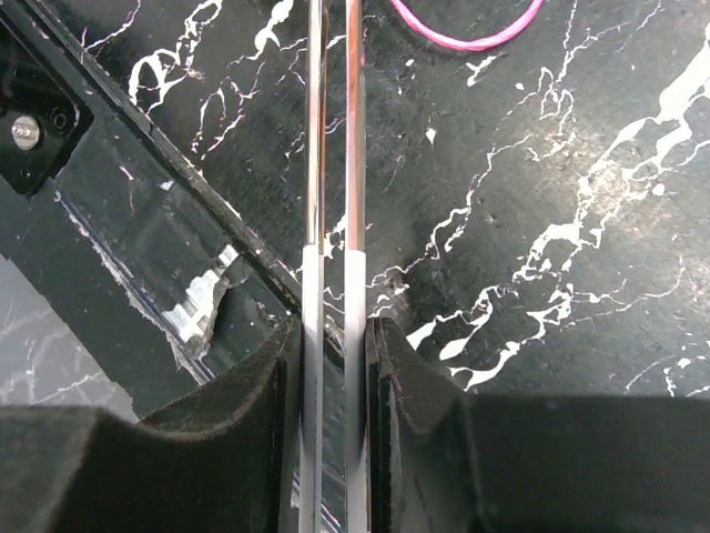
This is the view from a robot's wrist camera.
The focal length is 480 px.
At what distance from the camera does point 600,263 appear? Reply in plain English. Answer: From where the picture was taken, point 600,263 is about 20.4 centimetres away.
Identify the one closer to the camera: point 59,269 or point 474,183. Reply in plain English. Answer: Between point 59,269 and point 474,183, the lens is nearest to point 474,183.
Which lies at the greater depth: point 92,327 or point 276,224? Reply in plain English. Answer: Of point 92,327 and point 276,224, the one sitting further away is point 92,327.
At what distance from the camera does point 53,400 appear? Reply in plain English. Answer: Seen from the camera, point 53,400 lies at a depth of 30.6 centimetres.
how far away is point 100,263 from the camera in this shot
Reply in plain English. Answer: The depth at point 100,263 is 28.3 centimetres.
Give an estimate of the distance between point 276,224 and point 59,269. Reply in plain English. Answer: The estimated distance from point 59,269 to point 276,224 is 14.8 centimetres.
